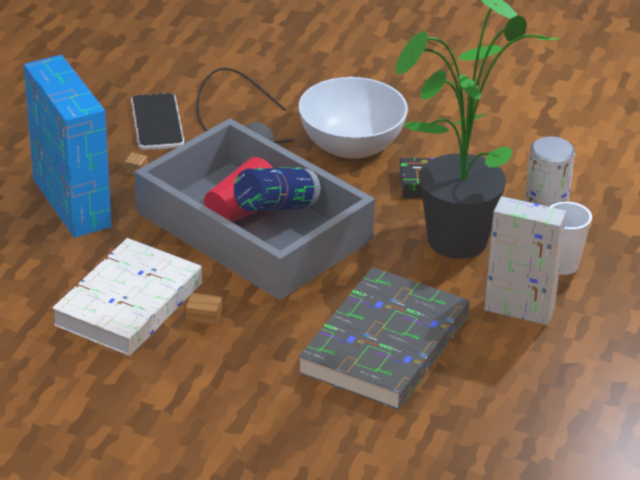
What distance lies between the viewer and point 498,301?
276.0cm

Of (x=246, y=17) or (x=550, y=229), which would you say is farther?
(x=246, y=17)

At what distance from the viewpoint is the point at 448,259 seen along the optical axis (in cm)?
287.1

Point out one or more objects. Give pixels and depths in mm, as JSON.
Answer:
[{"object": "bowl", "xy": [352, 116], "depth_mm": 3136}, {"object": "can", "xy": [549, 171], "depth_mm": 2878}]

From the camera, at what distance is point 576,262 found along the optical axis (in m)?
2.84

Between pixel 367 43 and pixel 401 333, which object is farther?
pixel 367 43

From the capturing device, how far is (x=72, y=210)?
112.65 inches

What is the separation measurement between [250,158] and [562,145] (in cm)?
46.7

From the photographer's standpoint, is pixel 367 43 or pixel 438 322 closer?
pixel 438 322

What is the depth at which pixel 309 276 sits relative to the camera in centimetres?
281.8

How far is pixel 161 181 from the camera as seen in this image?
9.455 ft

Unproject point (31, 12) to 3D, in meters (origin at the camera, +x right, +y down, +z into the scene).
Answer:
(-0.502, -0.396, 3.400)

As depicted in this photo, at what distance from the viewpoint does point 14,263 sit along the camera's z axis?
9.319 ft

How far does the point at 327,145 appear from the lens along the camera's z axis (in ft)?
9.91

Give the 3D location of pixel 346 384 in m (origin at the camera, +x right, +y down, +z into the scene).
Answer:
(0.036, 0.195, 2.634)

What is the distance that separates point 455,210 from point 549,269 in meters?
0.18

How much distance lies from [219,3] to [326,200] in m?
0.66

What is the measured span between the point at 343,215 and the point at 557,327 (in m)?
0.35
